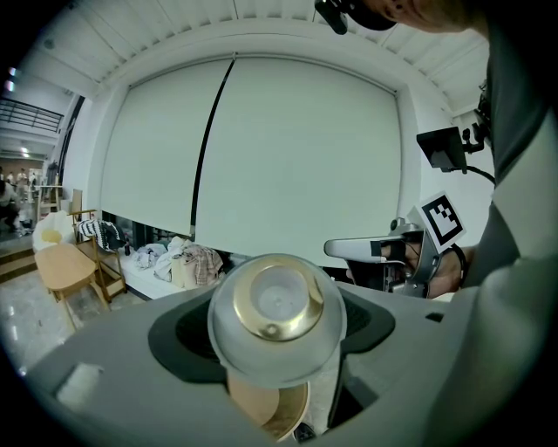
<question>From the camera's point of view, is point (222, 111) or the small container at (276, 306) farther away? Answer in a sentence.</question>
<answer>Between the small container at (276, 306) and point (222, 111), the object deeper in the scene is point (222, 111).</answer>
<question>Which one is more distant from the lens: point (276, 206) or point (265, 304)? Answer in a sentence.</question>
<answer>Of point (276, 206) and point (265, 304), the more remote from the camera is point (276, 206).</answer>
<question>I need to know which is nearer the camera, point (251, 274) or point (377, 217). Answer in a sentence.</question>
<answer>When point (251, 274) and point (377, 217) are compared by distance to the camera, the closer is point (251, 274).</answer>
